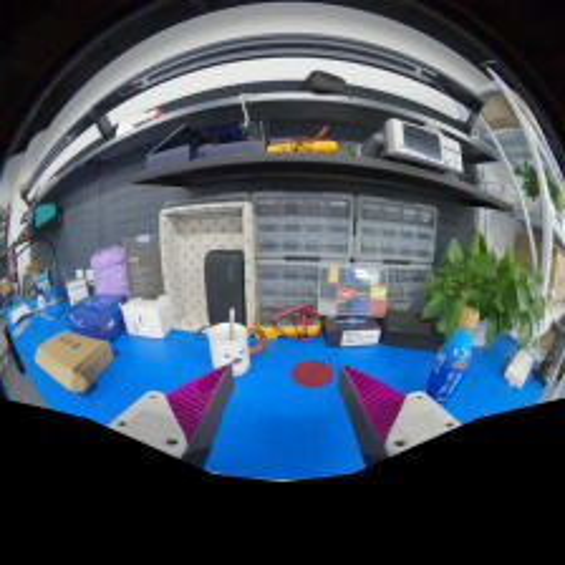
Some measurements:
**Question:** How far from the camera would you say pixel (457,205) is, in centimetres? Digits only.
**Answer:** 67.2

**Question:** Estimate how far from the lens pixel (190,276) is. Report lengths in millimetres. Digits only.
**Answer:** 632

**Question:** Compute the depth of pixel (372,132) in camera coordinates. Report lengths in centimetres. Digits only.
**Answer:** 60.9

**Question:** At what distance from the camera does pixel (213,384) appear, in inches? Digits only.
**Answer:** 4.7

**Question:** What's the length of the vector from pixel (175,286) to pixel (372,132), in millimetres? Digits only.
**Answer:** 842

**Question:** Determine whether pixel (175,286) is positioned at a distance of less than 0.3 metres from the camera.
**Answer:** no

